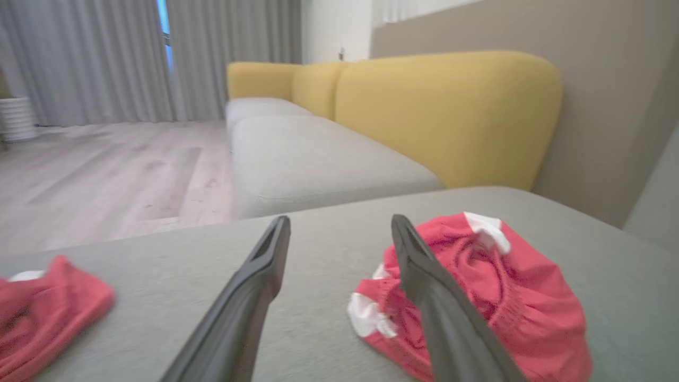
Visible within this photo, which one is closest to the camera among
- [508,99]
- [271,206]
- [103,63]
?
[271,206]

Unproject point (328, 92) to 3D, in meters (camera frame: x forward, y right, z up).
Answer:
(1.673, -0.077, 0.713)

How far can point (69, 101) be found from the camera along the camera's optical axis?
2698 millimetres

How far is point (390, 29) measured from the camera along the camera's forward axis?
4.987 ft

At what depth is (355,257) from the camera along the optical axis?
31.4 centimetres

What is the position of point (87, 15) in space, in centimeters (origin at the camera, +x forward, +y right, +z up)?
(248.2, -262.1, 194.1)

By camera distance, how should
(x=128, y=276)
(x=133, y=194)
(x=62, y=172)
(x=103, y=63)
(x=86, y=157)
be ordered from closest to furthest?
(x=128, y=276)
(x=133, y=194)
(x=62, y=172)
(x=86, y=157)
(x=103, y=63)

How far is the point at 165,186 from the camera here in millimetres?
1415

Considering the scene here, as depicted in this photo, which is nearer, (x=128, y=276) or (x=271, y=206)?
(x=128, y=276)

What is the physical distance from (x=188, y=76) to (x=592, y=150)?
370.4 centimetres

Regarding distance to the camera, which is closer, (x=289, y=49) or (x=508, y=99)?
(x=508, y=99)

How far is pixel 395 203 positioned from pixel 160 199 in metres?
1.293

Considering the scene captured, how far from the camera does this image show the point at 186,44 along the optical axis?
114.34 inches

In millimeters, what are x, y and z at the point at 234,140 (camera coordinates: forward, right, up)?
(1161, -474, 281)

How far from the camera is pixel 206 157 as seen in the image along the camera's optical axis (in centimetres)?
191.8

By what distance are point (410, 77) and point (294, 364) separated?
0.970m

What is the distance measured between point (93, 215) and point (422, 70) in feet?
4.915

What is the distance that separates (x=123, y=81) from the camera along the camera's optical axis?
2829 mm

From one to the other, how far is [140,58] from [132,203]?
100.71 inches

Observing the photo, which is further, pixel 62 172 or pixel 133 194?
pixel 62 172

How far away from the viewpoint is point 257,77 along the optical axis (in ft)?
8.228

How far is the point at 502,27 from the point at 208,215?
1.385 metres

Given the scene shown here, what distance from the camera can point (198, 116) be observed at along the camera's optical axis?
3233mm
